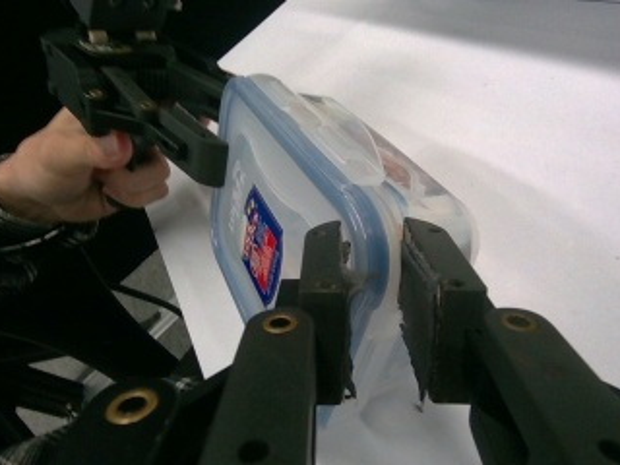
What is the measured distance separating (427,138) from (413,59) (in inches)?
3.25

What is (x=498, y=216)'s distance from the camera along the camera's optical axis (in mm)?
184

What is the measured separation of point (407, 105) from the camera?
0.260 m

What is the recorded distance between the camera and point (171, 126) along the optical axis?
198mm

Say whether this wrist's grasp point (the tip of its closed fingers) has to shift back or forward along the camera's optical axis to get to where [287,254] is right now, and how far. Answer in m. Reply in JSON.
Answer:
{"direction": "forward", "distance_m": 0.036}

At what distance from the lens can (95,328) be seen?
42.0cm

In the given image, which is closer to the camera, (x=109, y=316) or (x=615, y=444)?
(x=615, y=444)

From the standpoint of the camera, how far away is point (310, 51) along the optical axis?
37.4cm

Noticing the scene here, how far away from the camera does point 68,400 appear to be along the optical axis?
1073 millimetres

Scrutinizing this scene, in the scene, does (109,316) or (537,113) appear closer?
(537,113)

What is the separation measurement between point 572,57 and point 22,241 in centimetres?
37.4

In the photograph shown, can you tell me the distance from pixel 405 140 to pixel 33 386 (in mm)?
1136

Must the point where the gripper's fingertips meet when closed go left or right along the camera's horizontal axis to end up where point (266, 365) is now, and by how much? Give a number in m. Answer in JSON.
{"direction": "left", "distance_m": 0.022}

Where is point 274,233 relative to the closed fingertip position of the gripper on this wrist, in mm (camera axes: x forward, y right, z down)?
(51, -29, -6)

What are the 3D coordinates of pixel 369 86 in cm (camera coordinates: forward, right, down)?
(29.6, 4.2, -10.4)

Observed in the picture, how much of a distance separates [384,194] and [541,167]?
115mm

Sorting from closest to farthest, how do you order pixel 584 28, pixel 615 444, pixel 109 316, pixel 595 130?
pixel 615 444, pixel 595 130, pixel 584 28, pixel 109 316

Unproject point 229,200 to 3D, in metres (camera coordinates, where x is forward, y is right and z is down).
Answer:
(0.195, -0.036, -0.015)

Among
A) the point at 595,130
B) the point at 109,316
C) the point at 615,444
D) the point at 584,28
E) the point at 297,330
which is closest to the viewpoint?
the point at 615,444

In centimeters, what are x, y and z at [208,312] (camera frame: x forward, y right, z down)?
(25.2, -5.9, 4.7)

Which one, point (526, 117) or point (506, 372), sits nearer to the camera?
point (506, 372)

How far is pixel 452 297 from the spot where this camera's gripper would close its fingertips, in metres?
0.038

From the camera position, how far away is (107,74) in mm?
220

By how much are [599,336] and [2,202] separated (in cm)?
34.9

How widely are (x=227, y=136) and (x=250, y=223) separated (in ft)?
0.135

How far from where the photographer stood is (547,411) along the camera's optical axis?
51 mm

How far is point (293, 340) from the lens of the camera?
66 millimetres
